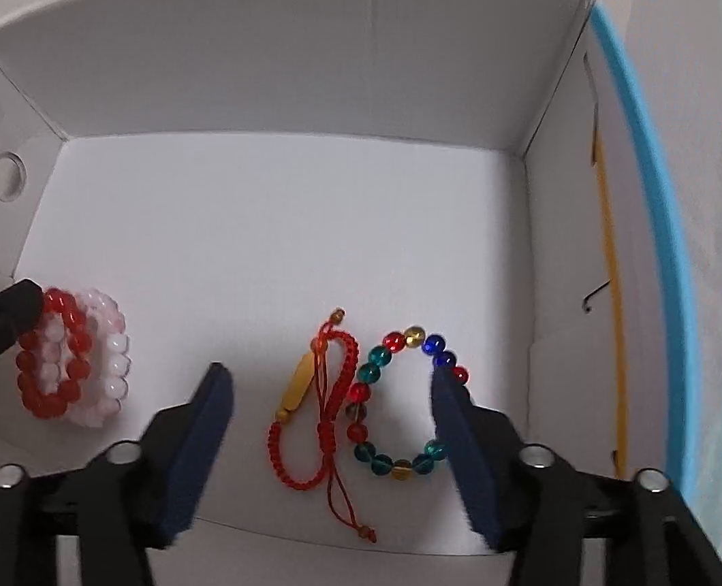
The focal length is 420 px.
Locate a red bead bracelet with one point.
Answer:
[53, 364]

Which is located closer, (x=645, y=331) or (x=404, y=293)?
(x=645, y=331)

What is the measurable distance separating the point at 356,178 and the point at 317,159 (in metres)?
0.027

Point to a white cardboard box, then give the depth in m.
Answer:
[291, 51], 0.176 m

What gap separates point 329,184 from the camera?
0.227 m

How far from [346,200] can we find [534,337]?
0.123 meters

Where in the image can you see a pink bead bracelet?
(111,364)

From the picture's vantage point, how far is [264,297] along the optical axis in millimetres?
209

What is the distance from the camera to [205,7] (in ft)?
0.487

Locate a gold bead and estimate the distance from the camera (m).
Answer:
(299,384), 0.191 m

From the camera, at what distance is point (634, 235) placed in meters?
0.109

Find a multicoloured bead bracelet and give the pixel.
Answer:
(394,405)

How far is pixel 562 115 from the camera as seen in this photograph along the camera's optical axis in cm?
16.8

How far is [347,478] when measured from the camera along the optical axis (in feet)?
0.600

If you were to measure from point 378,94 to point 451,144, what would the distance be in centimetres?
5.7

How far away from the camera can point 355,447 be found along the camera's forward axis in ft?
0.611

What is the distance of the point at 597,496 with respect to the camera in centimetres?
6.9

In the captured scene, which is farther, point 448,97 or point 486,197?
point 486,197

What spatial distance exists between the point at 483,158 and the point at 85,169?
26.4cm

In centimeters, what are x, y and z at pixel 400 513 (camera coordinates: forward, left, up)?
(17.8, -2.0, -10.4)

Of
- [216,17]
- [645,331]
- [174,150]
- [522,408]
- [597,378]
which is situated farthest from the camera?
[174,150]

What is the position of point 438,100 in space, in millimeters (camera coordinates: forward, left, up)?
(199, -42, 99)
